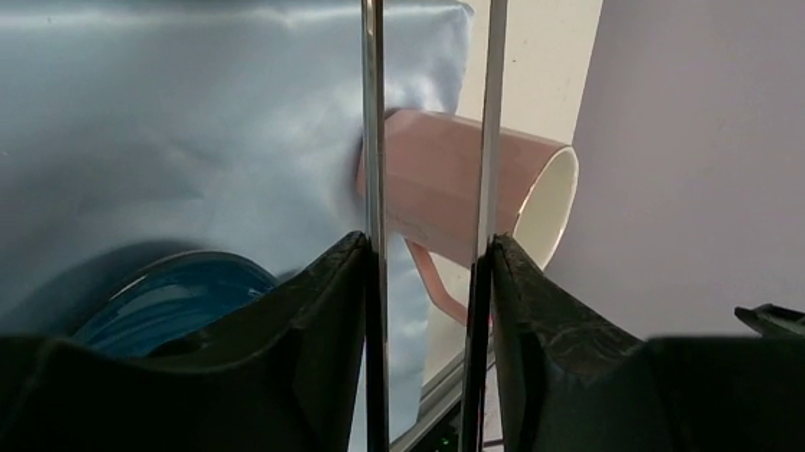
**Which half of the photo should I crop off to keep the part of the dark blue plate at (193,288), left or right?**
right

**Which side edge of the image, right or left, would the dark blue plate at (193,288) reach if pushed sideways along the longest route out?**
right

